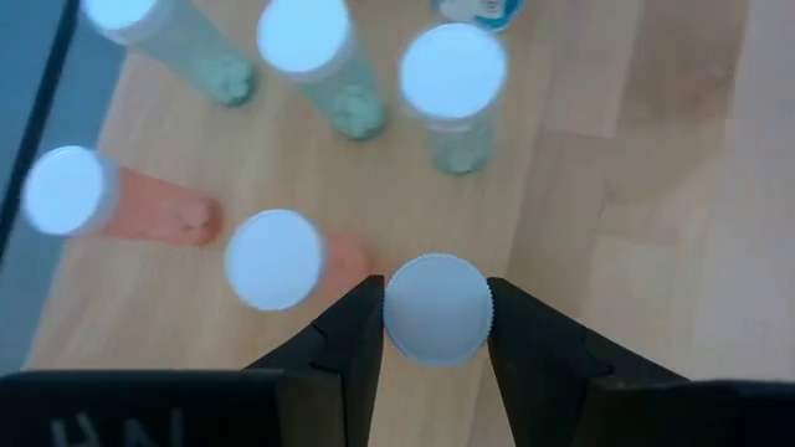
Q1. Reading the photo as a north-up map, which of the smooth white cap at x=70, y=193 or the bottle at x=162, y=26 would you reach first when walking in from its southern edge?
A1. the smooth white cap

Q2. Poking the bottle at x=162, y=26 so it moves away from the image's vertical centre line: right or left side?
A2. right

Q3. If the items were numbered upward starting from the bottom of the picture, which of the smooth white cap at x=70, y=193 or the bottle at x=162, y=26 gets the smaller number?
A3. the smooth white cap

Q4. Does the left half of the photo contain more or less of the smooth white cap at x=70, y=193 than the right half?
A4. more

